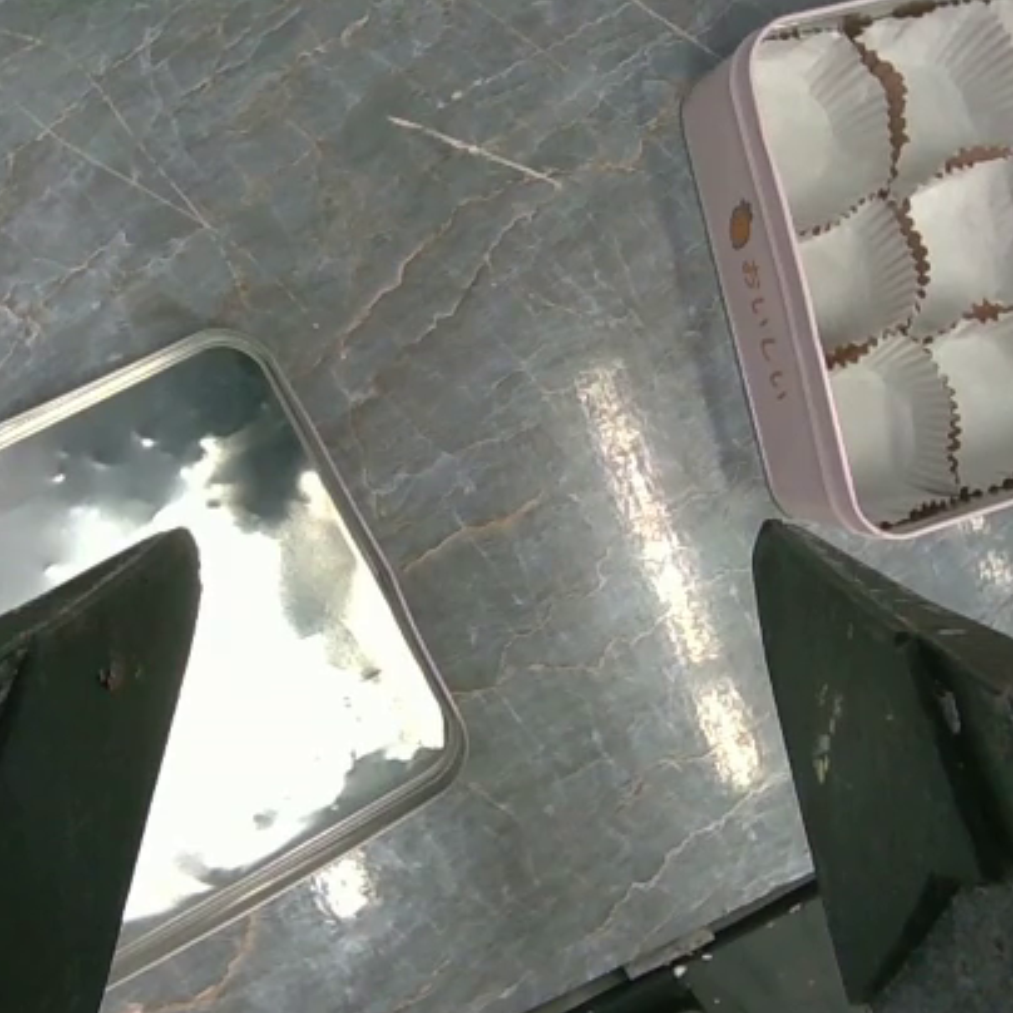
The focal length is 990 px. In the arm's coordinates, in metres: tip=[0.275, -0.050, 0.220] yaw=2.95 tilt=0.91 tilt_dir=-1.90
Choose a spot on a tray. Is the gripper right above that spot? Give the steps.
Tray: at (317, 730)
Where the gripper would land: (385, 484)
Offset right in the picture ≈ -0.026 m
Offset up in the picture ≈ -0.088 m
Picture right, in the arm's axes = (cos(yaw), sin(yaw)) = (cos(2.95), sin(2.95)) = (-0.982, 0.190)
Picture up, in the arm's axes = (-sin(yaw), cos(yaw)) = (-0.190, -0.982)
Move = offset right * picture right + offset up * picture up = -0.026 * (-0.982, 0.190) + (-0.088) * (-0.190, -0.982) = (0.042, 0.081) m
New position = tip + move = (0.275, -0.050) + (0.042, 0.081) = (0.317, 0.031) m
Length of the move = sqrt(0.042^2 + 0.081^2) = 0.091 m
Lined up (within 0.02 m)? 0.091 >= 0.02, so no
